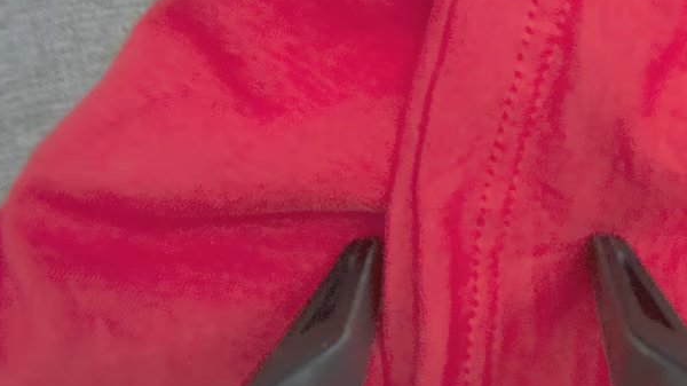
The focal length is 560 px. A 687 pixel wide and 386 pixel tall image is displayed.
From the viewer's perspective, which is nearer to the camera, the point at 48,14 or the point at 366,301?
the point at 366,301

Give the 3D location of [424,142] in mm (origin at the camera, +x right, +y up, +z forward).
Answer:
(14, 9, 95)

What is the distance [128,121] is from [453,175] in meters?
0.055

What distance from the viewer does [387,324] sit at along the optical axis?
9.7 centimetres

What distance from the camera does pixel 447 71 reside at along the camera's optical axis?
0.094m

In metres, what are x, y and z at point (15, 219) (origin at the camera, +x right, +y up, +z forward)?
(-0.052, -0.004, 0.103)

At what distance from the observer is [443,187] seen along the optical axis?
94 millimetres

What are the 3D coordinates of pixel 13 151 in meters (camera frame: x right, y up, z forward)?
(-0.056, 0.007, 0.110)

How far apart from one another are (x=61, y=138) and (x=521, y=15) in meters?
0.079

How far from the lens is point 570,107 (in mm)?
90

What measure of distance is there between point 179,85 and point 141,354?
0.046m

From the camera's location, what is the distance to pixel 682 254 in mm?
95

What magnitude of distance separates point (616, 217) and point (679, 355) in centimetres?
3.3

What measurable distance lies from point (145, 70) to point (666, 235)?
9.8 centimetres

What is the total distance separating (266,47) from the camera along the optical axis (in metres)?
0.103

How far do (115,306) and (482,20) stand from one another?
0.078 metres

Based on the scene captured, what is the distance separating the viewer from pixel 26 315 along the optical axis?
0.334ft

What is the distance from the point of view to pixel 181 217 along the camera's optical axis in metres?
0.101

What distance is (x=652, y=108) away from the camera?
0.092 m
